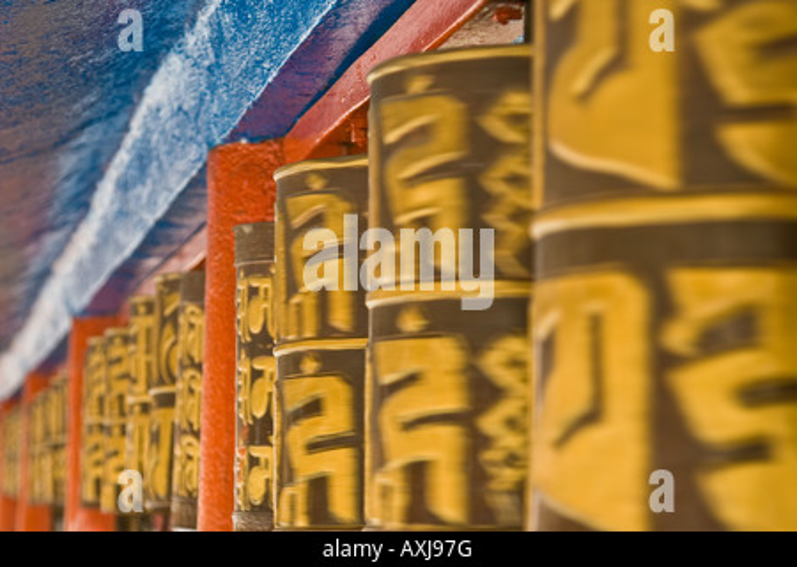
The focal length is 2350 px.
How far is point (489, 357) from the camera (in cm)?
141.7
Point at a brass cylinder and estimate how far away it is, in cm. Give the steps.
Location: (434, 296)
Endpoints: (445, 527), (456, 52)
Size in pixels = √((456 − 445)² + (527 − 52)²) = 475 px
Real size ≈ 28.8 cm
Distance from the camera = focal length × real size ÷ size in pixels = 2350 × 28.8 ÷ 475 = 142.5 cm
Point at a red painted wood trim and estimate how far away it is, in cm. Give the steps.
Location: (218, 381)
Endpoints: (208, 530), (239, 144)
Size in pixels = √((239 − 208)² + (530 − 144)²) = 387 px
Real size ≈ 38.3 cm
Distance from the camera = focal length × real size ÷ size in pixels = 2350 × 38.3 ÷ 387 = 232.6 cm
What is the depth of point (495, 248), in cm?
142.0
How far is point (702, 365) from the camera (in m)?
1.168
